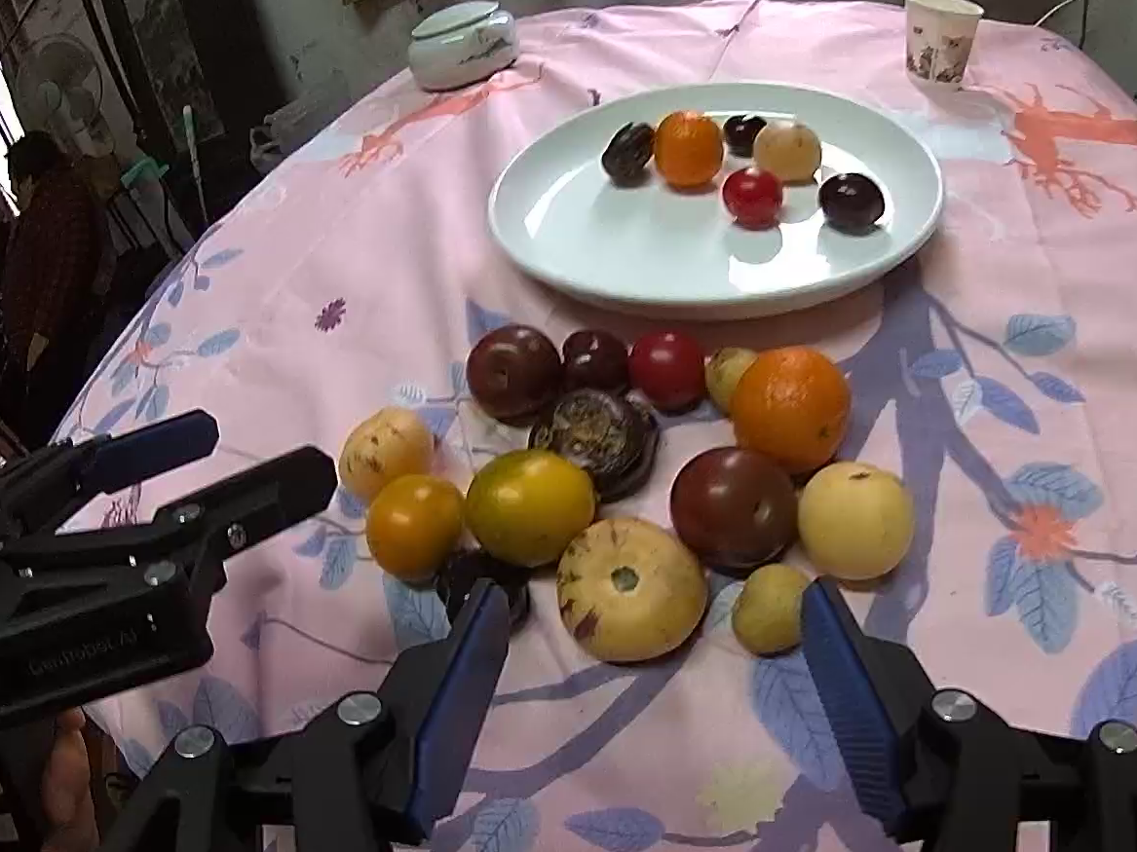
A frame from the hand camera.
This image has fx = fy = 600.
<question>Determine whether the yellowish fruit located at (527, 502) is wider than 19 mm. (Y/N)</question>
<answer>Y</answer>
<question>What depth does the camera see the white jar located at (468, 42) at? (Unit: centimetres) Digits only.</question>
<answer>53.9</answer>
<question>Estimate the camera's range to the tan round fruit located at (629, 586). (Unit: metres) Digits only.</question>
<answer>0.173</answer>
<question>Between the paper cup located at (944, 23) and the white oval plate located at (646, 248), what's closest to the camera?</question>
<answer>white oval plate</answer>
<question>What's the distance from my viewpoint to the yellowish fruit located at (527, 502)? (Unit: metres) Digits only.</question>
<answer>0.181</answer>
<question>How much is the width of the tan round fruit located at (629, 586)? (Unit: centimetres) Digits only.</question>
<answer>4.5</answer>
